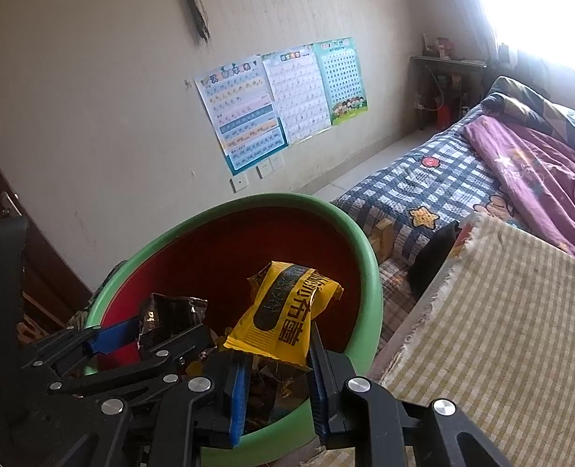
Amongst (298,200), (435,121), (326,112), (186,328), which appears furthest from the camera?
(435,121)

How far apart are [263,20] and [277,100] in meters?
0.490

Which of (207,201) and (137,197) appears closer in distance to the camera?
(137,197)

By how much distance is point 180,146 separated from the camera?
126.8 centimetres

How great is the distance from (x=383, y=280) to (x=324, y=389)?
68.4cm

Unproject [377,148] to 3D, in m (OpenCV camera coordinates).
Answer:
(0.738, -0.709, 2.178)

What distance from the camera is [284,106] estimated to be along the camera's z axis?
5.029ft

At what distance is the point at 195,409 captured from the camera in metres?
0.064

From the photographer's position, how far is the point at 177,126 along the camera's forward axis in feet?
3.996

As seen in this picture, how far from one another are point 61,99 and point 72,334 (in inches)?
48.29

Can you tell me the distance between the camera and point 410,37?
76.04 inches

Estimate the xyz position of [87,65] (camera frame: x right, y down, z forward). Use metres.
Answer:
(-0.829, -0.749, 0.827)

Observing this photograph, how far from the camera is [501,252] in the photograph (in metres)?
0.222

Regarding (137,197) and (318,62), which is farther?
(318,62)

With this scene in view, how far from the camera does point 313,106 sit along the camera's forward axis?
5.422 ft

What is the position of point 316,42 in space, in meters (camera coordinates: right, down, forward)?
(0.191, -1.192, 1.466)

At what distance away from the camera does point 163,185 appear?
4.236 ft

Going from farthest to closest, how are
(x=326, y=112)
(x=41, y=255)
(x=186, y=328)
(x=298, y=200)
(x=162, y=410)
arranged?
1. (x=326, y=112)
2. (x=41, y=255)
3. (x=298, y=200)
4. (x=186, y=328)
5. (x=162, y=410)

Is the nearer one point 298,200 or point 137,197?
point 298,200

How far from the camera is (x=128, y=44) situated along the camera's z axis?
0.901 metres

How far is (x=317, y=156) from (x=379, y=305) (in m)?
1.772

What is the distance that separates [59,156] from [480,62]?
2.983 metres

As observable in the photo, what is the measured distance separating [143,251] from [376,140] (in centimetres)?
221.2
